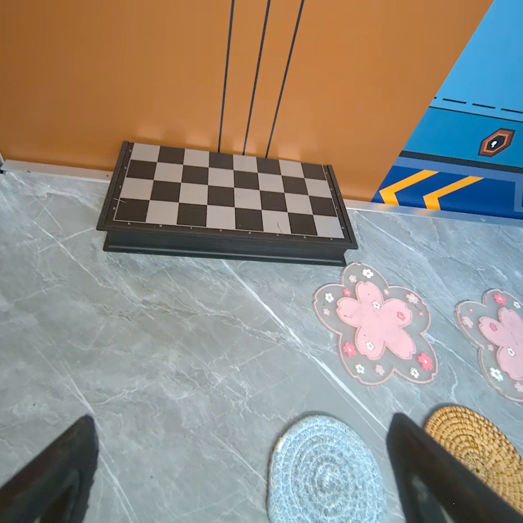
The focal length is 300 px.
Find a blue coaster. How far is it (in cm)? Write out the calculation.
Pixel: (324, 476)
Endpoints: (268, 473), (381, 473)
Apparent size = 381 - 268 = 113 px
Actual size ≈ 10.6 cm
Depth = focal length × actual size / apparent size = 300 × 10.6 / 113 = 28.1 cm
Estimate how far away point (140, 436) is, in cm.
26.3
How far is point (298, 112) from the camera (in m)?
0.409
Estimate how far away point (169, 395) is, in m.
0.286
